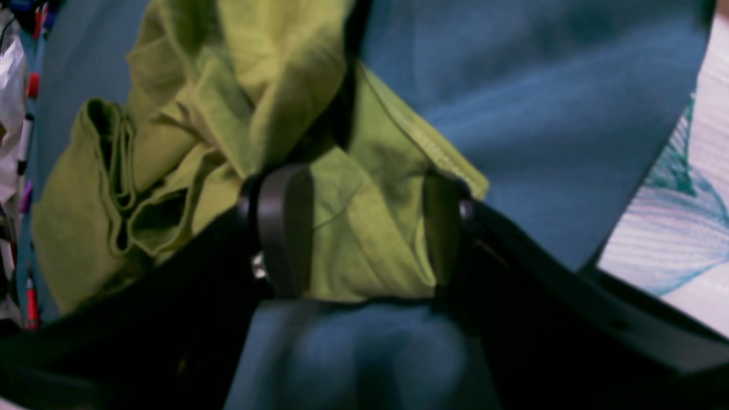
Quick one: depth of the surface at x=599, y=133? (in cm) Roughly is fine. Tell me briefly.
About 9 cm.

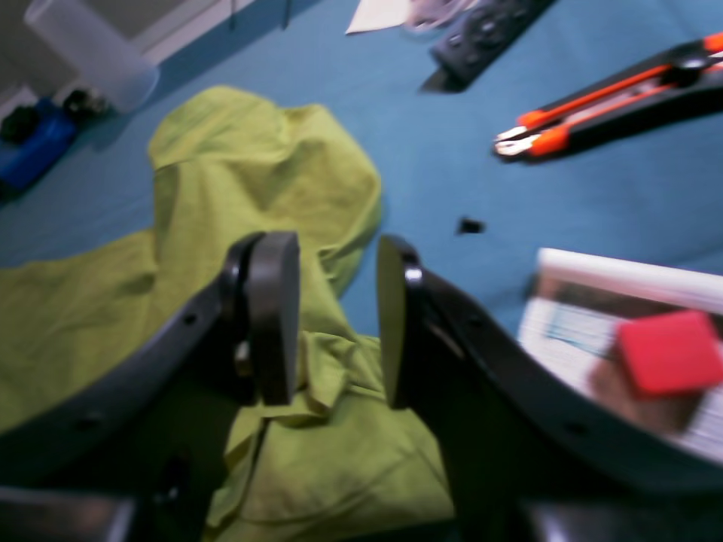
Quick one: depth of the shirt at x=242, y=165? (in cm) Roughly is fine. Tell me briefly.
About 31 cm.

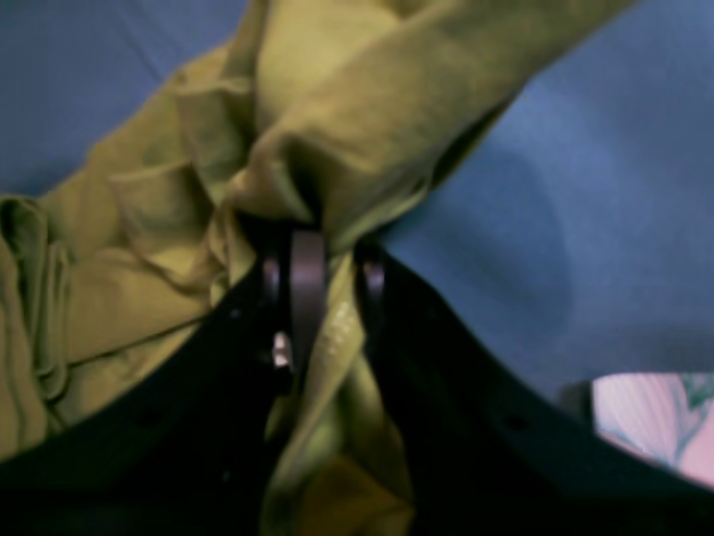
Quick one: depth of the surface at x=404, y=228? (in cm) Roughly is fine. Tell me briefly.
About 16 cm.

